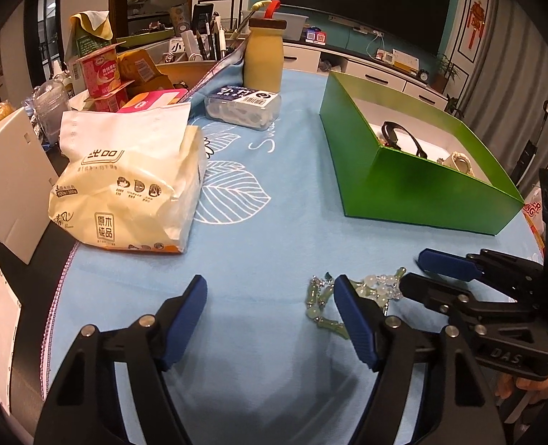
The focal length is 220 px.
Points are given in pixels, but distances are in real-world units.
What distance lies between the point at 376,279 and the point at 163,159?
0.17 m

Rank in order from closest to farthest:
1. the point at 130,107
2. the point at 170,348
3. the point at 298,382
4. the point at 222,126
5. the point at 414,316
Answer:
the point at 170,348
the point at 298,382
the point at 414,316
the point at 130,107
the point at 222,126

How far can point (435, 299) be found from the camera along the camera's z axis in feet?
0.33

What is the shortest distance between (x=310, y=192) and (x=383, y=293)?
0.351ft

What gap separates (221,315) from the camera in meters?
0.12

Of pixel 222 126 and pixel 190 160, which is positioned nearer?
pixel 190 160

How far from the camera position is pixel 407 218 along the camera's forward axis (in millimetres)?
180

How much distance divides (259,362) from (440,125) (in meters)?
0.43

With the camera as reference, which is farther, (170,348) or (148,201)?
(148,201)

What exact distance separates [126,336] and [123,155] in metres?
0.11

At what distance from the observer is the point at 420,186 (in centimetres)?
14.7

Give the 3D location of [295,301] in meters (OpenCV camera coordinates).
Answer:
(0.014, 0.051, 0.135)

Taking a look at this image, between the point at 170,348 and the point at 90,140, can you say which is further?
the point at 90,140

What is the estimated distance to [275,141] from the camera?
9.38 inches

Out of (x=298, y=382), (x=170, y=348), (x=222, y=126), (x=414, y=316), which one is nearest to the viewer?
(x=170, y=348)

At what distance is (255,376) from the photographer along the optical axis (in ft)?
0.34

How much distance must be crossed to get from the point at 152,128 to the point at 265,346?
166 mm

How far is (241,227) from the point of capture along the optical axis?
0.17 m

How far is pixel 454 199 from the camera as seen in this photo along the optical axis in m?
0.15

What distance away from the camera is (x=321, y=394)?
0.326 ft

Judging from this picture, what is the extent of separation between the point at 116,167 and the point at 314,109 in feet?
0.97

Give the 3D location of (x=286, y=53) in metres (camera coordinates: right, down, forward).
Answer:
(0.102, -1.313, 1.334)

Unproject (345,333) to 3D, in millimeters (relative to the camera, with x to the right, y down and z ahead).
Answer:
(46, 72, 123)
